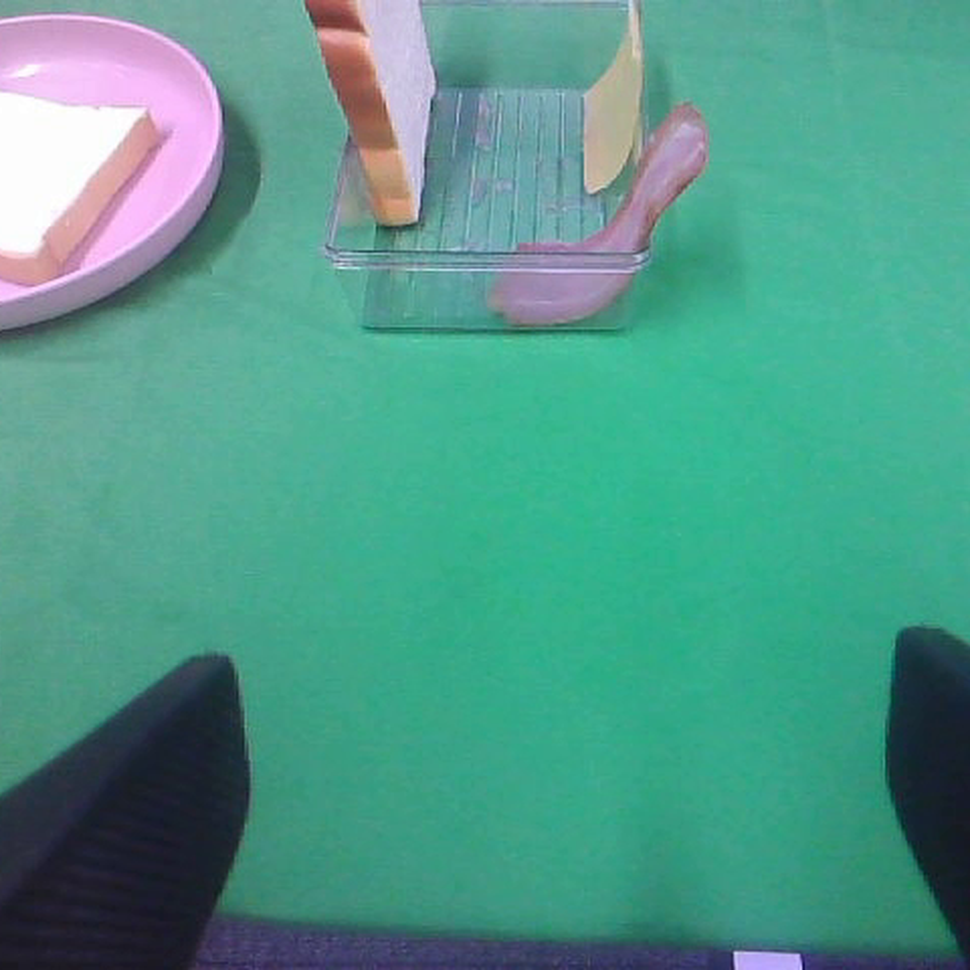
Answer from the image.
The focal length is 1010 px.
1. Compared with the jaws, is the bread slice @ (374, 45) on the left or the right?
Left
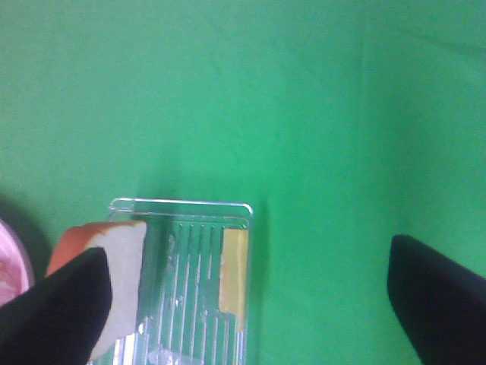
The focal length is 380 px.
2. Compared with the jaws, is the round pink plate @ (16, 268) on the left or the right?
Left
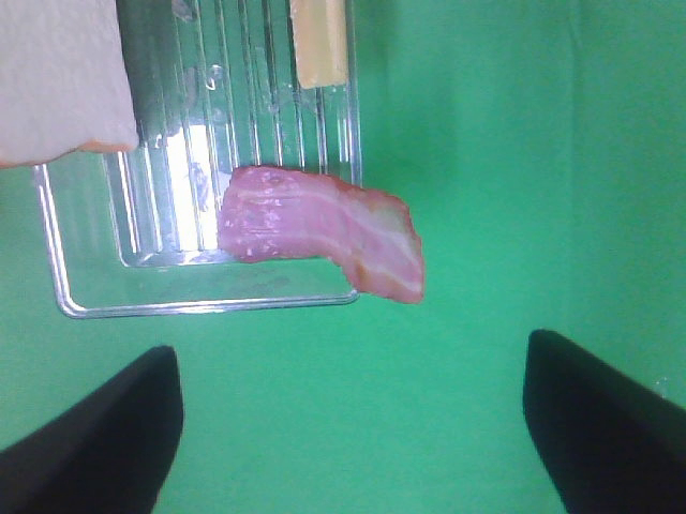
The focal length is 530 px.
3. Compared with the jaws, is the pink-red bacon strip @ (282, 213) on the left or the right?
Left
